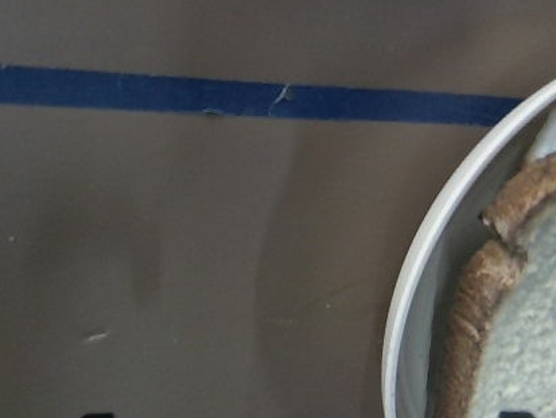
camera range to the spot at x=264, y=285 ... 19.7cm
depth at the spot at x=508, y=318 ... 18.8cm
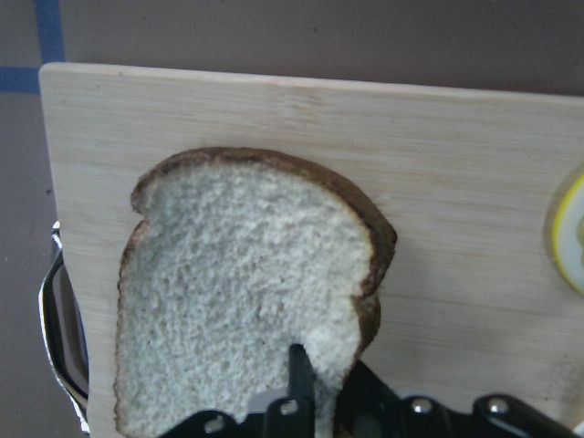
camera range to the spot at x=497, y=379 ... 16.3cm
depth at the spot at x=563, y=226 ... 13.7cm
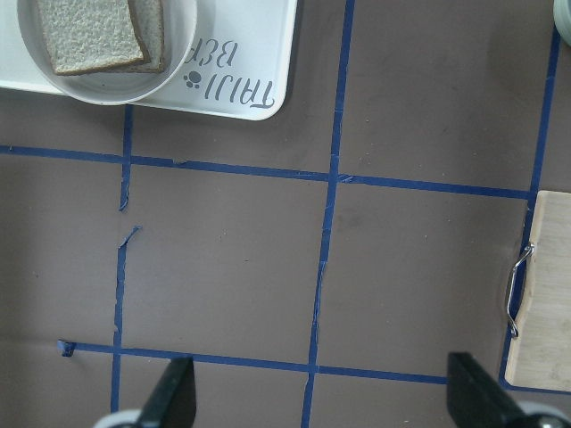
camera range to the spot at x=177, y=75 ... 47.9cm
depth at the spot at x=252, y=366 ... 51.7cm
